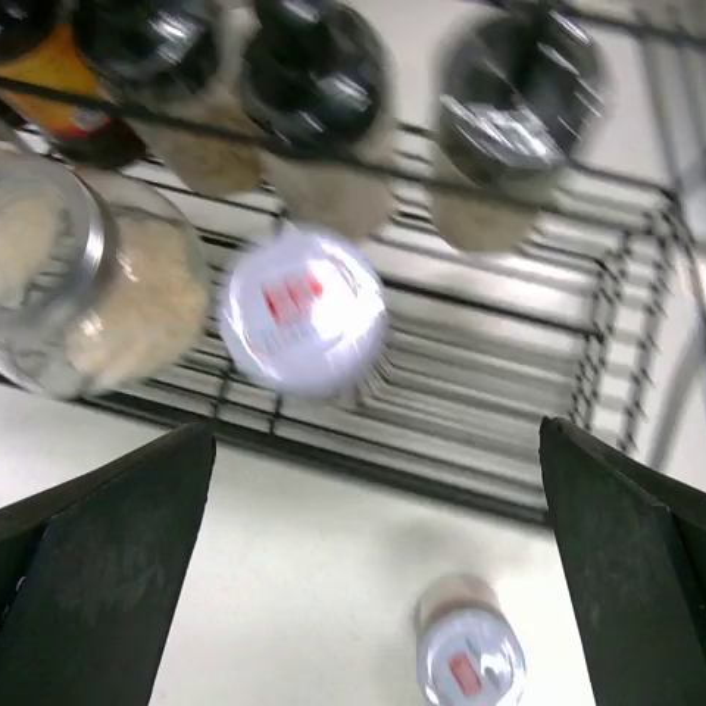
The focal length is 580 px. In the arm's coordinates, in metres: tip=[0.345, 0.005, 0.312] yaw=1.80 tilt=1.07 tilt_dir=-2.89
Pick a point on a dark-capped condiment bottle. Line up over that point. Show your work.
Dark-capped condiment bottle: at (315, 72)
Spot straight below the gripper: (401, 460)
Gap right in the picture ≈ -0.023 m
Gap up in the picture ≈ 0.123 m
Picture right, in the arm's axes = (cos(yaw), sin(yaw)) = (cos(1.80), sin(1.80)) = (-0.227, 0.974)
Picture up, in the arm's axes = (-sin(yaw), cos(yaw)) = (-0.974, -0.227)
Move = gap right × picture right + gap up × picture up = -0.023 × (-0.227, 0.974) + 0.123 × (-0.974, -0.227) = (-0.115, -0.050) m
New position = tip + move = (0.345, 0.005) + (-0.115, -0.050) = (0.230, -0.045) m
Distance to move = √((-0.115)² + (-0.050)²) = 0.125 m
Lined up before moving (within 0.02 m)? 0.125 ≥ 0.02, so no
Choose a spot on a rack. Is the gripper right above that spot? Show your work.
Rack: at (475, 366)
Spot straight below the gripper: (401, 460)
Gap right in the picture ≈ 0.056 m
Gap up in the picture ≈ 0.069 m
Picture right, in the arm's axes = (cos(yaw), sin(yaw)) = (cos(1.80), sin(1.80)) = (-0.227, 0.974)
Picture up, in the arm's axes = (-sin(yaw), cos(yaw)) = (-0.974, -0.227)
Move = gap right × picture right + gap up × picture up = 0.056 × (-0.227, 0.974) + 0.069 × (-0.974, -0.227) = (-0.080, 0.039) m
New position = tip + move = (0.345, 0.005) + (-0.080, 0.039) = (0.265, 0.044) m
Distance to move = √((-0.080)² + 0.039²) = 0.089 m
Lined up (within 0.02 m)? 0.089 ≥ 0.02, so no
